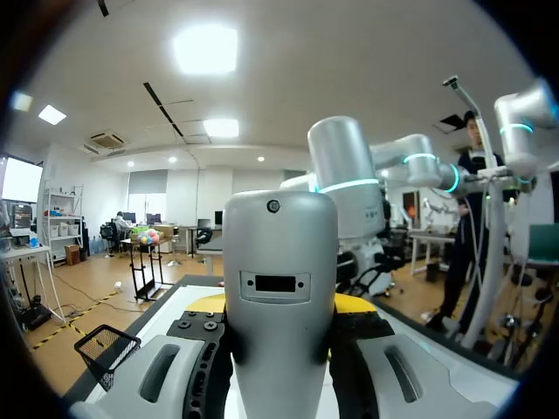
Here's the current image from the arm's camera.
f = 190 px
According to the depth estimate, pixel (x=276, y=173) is 5.16 meters from the camera.
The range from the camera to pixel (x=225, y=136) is 3.32 meters.
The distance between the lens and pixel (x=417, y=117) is 2.10 meters.
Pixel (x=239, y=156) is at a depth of 4.29 meters.
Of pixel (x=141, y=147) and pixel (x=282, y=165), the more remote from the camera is pixel (x=282, y=165).
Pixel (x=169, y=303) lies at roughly 0.41 meters from the camera.
